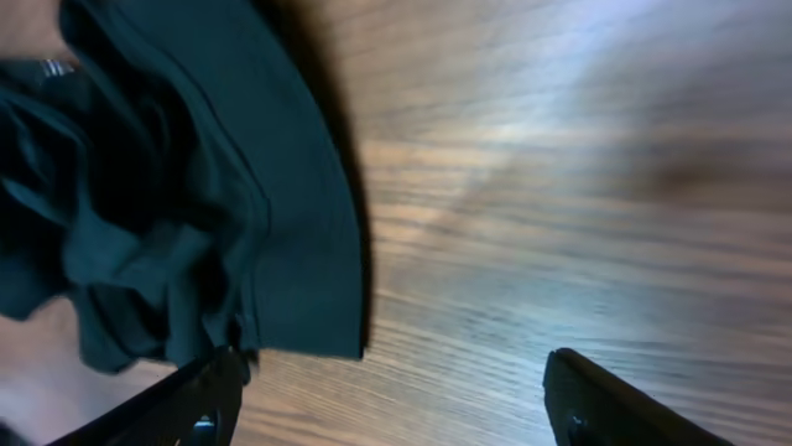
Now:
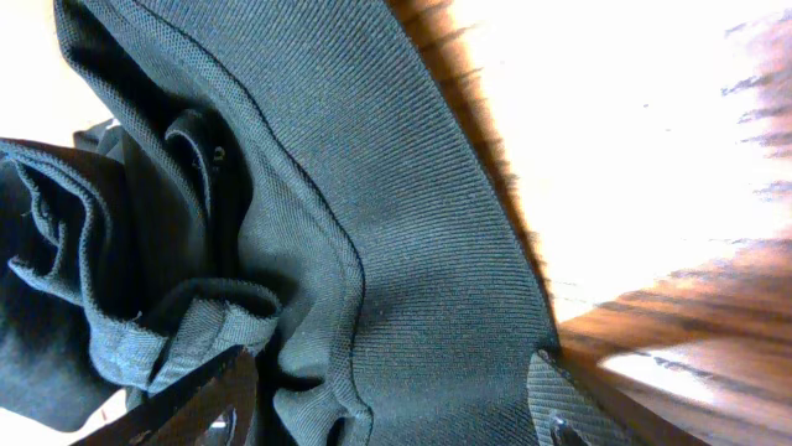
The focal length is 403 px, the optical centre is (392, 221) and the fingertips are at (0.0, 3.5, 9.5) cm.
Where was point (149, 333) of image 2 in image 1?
[133, 236]
